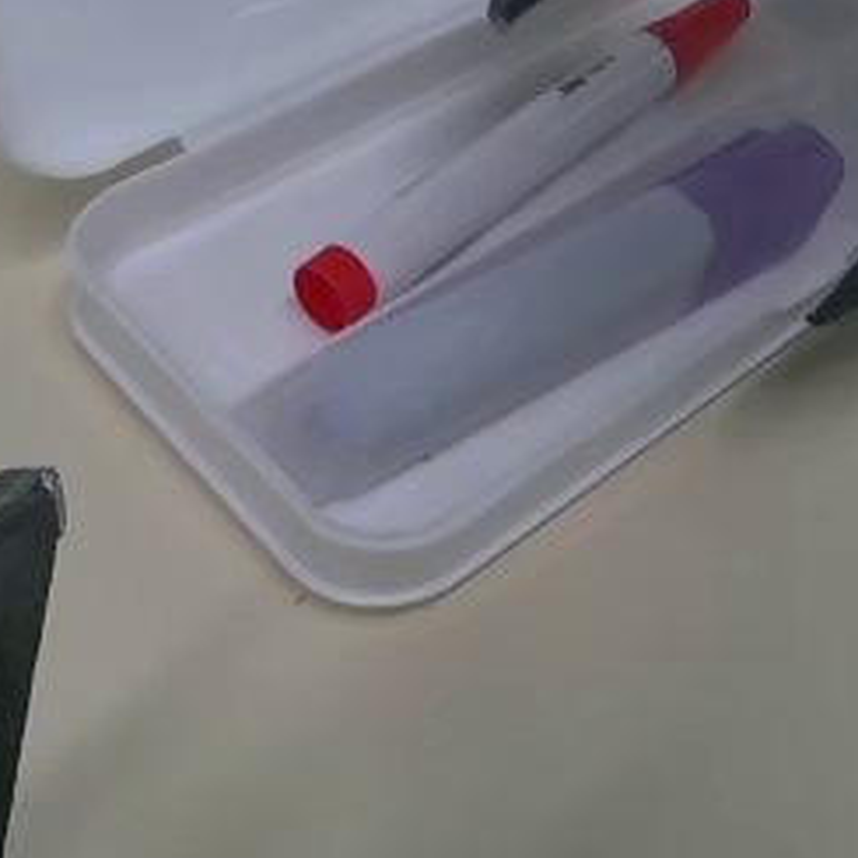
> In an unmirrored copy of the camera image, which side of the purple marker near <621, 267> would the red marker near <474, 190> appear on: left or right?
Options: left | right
left
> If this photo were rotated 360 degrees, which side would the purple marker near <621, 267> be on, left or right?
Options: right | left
right
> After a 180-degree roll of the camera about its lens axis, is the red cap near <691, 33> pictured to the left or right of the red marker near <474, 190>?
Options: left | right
left
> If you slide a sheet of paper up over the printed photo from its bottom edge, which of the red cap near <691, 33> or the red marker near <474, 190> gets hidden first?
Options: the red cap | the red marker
the red marker
